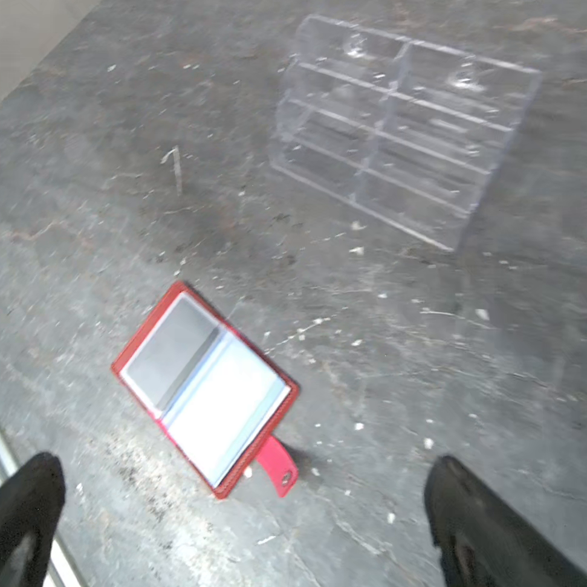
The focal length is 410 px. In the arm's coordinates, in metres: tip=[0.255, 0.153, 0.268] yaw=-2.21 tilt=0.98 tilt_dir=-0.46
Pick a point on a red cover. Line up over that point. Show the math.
Red cover: pixel (285, 476)
Where the gripper would land: (328, 469)
Offset right in the image: about -0.029 m
Offset up in the image: about -0.004 m
Image right, in the arm's axes = (cos(yaw), sin(yaw)) = (cos(-2.21), sin(-2.21)) = (-0.597, -0.803)
Image up, in the arm's axes = (-sin(yaw), cos(yaw)) = (0.803, -0.597)
Move = offset right * image right + offset up * image up = -0.029 * (-0.597, -0.803) + (-0.004) * (0.803, -0.597) = (0.014, 0.026) m
Goal = tip + move = (0.255, 0.153) + (0.014, 0.026) = (0.269, 0.179) m
Distance to move = sqrt(0.014^2 + 0.026^2) = 0.030 m
Lined up before the move (within 0.02 m)? 0.030 >= 0.02, so no
